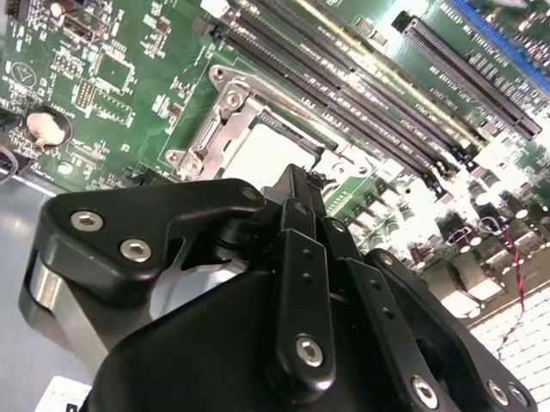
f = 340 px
How far away does the surface at (136, 390) sit from the point where this was shot? Measure in centimeters. Around 5.1 cm.
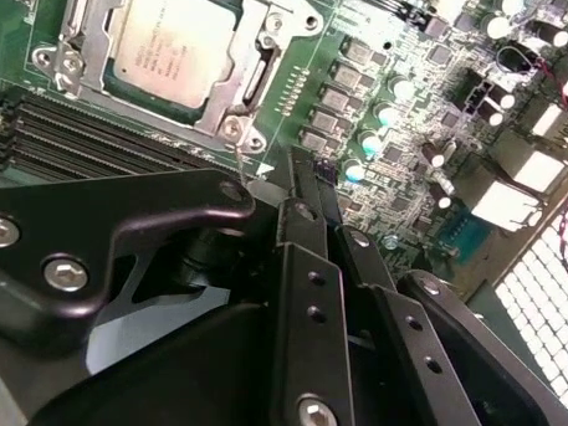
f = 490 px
How far away does the surface at (270, 55) sit from the point where this was shot? Measure in centimeters. Around 19.8 cm.
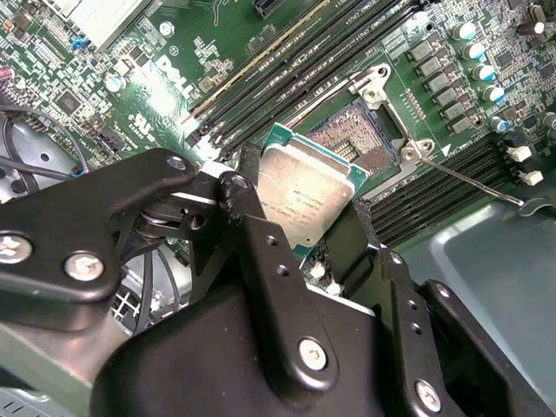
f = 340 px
How far away does the surface at (377, 115) sit from the point where this was shot? Measure in centimeters. Around 20.9 cm.
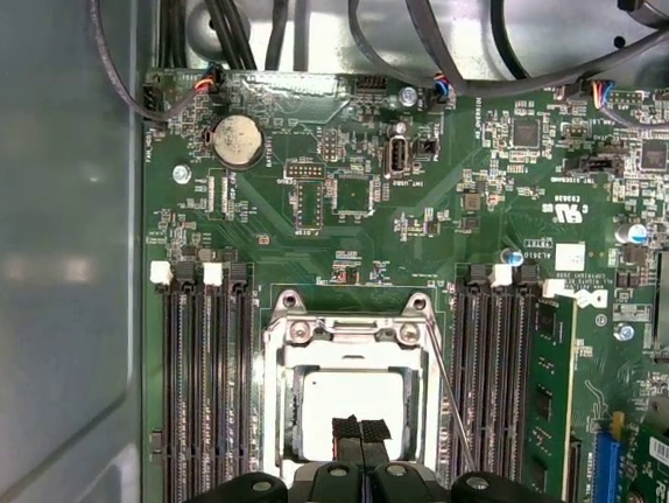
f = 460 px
How far away does the surface at (0, 481) sit from the point where this was shot? Measure in centimeters. Around 11.1 cm.
